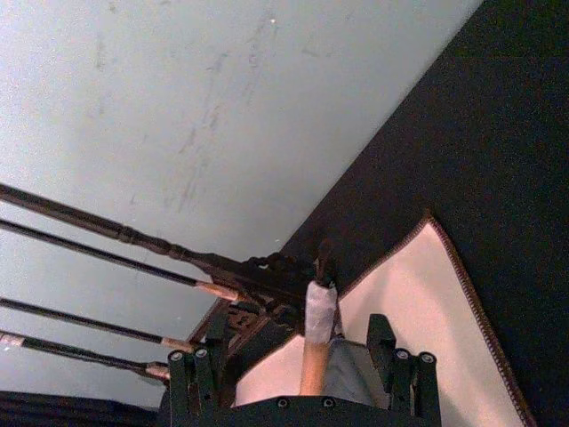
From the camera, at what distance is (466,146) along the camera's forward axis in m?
0.26

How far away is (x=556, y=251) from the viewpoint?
18.1cm

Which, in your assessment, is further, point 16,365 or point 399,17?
point 16,365

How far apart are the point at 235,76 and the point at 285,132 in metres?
0.08

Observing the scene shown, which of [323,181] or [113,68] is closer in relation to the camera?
[113,68]

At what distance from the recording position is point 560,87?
20.9cm

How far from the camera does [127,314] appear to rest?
2.191 feet

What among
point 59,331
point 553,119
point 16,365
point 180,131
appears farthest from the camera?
point 16,365

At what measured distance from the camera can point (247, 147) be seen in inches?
16.11

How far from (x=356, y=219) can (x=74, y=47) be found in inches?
12.65

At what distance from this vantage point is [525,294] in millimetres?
187

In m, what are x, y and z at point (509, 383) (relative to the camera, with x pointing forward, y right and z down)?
(0.174, 0.114, 0.086)

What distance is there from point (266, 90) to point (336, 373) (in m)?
0.27

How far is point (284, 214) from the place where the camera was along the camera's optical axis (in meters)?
0.49

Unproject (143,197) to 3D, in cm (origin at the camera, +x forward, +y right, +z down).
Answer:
(46.1, -18.3, -2.1)

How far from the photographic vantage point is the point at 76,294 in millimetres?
618

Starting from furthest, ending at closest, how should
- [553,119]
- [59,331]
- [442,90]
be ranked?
[59,331]
[442,90]
[553,119]

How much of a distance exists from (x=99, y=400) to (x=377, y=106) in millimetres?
1065

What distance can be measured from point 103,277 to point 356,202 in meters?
0.45

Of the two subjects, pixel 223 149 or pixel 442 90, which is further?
pixel 223 149

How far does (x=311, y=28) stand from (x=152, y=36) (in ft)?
0.48

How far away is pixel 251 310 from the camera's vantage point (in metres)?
0.35

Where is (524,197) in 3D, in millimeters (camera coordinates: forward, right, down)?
(207, 144, -10)
